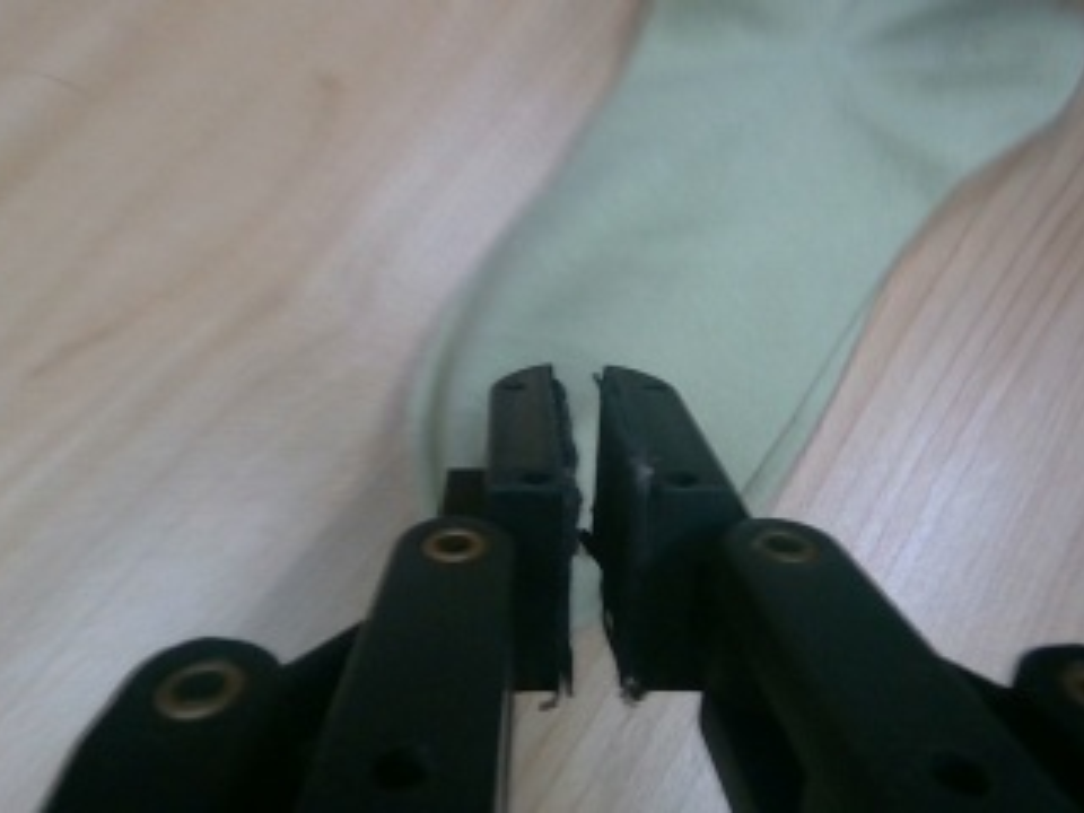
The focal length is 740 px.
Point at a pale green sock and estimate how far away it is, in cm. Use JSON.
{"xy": [801, 120], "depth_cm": 17.4}
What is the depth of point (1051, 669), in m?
0.060
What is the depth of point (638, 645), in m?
0.083
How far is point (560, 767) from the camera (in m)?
0.135
